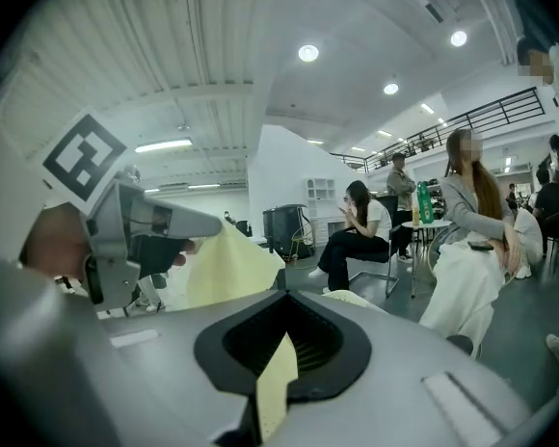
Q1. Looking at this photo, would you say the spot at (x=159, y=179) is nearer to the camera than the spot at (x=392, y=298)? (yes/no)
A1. no

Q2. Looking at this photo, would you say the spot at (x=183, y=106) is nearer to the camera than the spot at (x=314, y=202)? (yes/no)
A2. yes

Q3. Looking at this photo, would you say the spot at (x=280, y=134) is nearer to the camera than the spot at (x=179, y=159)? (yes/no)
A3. no

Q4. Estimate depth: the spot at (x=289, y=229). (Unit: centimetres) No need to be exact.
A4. 262

